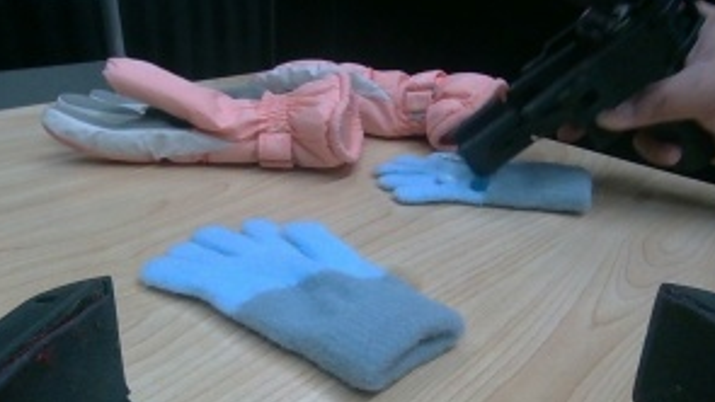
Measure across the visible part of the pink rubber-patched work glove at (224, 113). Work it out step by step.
Actual size ~ 19.8 cm
Endpoints: (50, 107), (357, 118)
Size in the image = sqrt((357 - 50)**2 + (118 - 107)**2) = 307 px
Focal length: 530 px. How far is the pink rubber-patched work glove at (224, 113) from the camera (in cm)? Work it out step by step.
Depth = focal length * actual size / size in the image = 530 * 19.8 / 307 = 34.2 cm
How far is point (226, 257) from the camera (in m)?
0.24
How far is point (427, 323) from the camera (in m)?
0.19
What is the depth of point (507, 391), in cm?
18.9
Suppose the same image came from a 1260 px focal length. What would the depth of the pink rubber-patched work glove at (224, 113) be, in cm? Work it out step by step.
Depth = focal length * actual size / size in the image = 1260 * 19.8 / 307 = 81.3 cm
